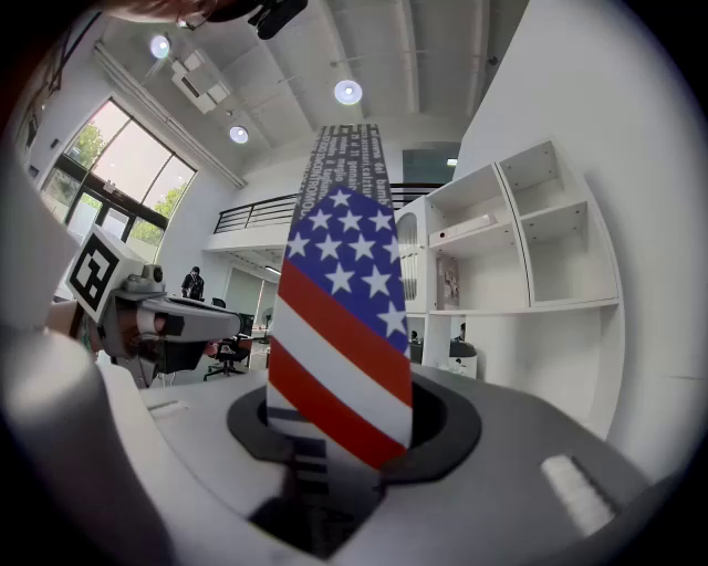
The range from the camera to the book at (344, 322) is 0.06 meters.
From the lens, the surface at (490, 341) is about 1.17 meters away.
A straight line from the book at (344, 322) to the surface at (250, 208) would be 5.09 meters long.
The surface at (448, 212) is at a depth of 0.90 meters.
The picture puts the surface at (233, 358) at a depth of 2.20 meters.
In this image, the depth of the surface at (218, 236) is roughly 3.60 meters.
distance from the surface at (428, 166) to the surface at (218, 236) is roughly 5.37 meters
